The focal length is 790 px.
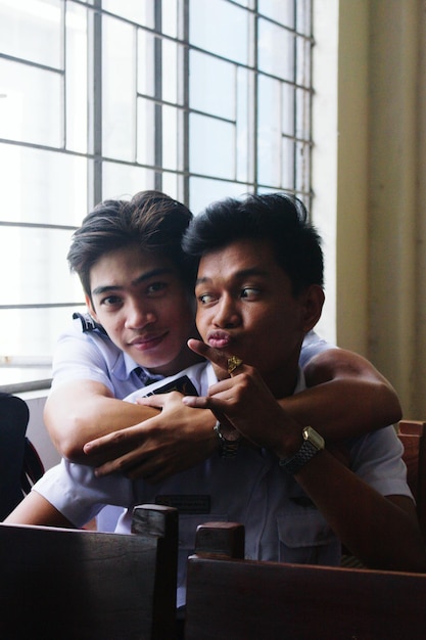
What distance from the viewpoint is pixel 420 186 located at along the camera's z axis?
4.38 meters

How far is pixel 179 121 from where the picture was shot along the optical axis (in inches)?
124

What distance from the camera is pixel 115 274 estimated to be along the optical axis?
142cm

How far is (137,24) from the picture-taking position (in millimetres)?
2842

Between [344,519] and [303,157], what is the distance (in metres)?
3.23

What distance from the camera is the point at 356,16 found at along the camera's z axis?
13.7ft

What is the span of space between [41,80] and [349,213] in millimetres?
2178

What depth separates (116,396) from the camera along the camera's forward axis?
1555 millimetres

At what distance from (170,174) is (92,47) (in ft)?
2.23

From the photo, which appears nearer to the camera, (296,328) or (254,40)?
(296,328)

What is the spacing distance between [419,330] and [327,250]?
0.78 m

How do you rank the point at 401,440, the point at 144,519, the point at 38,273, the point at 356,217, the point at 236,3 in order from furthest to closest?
the point at 356,217
the point at 236,3
the point at 38,273
the point at 401,440
the point at 144,519

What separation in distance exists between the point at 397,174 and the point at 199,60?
1491mm

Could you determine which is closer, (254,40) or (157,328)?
(157,328)

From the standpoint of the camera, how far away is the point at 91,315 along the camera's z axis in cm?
158

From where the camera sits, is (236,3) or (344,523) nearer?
(344,523)

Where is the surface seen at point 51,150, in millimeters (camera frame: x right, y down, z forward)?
(-500, -524, 2457)

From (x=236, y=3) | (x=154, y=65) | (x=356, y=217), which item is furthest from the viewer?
(x=356, y=217)

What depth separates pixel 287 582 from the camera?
0.76 m

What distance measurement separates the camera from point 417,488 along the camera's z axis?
1661mm

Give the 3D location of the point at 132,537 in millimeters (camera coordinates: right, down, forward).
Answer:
(-82, 221, 808)

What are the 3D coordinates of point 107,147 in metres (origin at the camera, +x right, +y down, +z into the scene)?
(-0.36, -0.59, 2.72)

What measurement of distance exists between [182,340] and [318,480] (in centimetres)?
43
